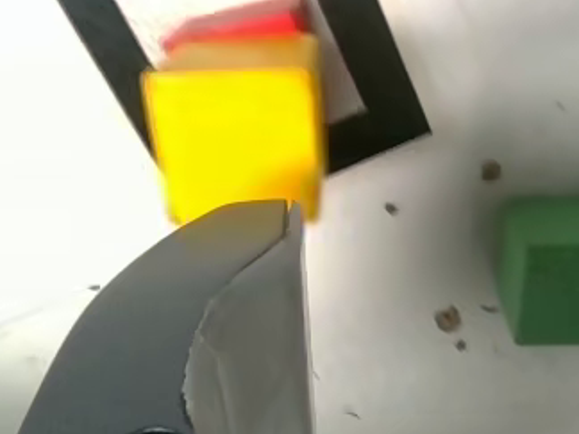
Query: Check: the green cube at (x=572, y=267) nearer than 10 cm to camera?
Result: no
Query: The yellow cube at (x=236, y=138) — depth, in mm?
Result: It's 170 mm away.
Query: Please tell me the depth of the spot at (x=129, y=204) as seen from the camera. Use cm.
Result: Around 27.2 cm.
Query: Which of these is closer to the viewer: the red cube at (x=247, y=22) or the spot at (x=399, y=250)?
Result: The red cube at (x=247, y=22) is nearer the lens.
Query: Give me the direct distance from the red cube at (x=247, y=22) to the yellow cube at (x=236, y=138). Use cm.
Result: ~5.0 cm
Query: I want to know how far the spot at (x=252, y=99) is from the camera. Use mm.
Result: Approximately 166 mm.
